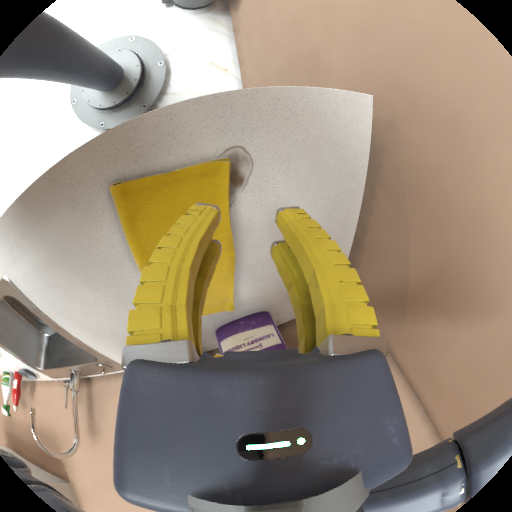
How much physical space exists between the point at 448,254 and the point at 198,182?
43.9cm

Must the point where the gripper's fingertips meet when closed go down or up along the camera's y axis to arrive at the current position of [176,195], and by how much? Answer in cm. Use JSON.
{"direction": "up", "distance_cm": 6.3}

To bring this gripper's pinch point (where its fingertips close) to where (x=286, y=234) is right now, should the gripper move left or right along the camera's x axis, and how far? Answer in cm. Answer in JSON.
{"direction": "right", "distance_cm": 2.6}

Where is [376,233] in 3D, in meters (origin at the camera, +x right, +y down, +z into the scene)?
(0.302, -0.056, 0.425)

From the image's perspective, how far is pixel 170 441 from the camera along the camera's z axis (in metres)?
0.029

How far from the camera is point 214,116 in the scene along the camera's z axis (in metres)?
0.192

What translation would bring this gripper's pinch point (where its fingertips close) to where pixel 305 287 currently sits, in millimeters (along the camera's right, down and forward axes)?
(38, 36, -26)

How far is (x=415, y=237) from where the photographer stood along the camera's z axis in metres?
0.309

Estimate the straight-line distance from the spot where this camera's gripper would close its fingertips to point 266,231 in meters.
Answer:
0.198

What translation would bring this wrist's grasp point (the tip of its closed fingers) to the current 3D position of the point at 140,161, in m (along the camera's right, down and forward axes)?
(-0.136, -0.100, 0.047)

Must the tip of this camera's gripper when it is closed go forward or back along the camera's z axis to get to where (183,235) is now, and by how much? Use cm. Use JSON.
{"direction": "back", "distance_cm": 4.5}

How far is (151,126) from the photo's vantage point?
0.171m

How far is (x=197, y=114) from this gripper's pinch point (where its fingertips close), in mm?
169

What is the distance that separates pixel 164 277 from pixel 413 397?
71.6cm

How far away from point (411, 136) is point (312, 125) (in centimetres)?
19.9

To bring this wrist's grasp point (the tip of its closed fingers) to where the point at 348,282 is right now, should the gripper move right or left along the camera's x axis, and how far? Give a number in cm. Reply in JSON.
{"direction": "right", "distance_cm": 5.0}

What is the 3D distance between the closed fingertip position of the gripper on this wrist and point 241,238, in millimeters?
187

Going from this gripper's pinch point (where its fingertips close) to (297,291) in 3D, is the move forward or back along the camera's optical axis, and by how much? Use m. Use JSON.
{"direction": "back", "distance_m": 0.028}

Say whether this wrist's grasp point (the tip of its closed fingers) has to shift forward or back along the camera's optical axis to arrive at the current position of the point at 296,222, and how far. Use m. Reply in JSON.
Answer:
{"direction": "back", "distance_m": 0.025}

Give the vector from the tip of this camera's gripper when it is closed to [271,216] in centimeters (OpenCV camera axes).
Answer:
(3.3, -5.0, 17.7)
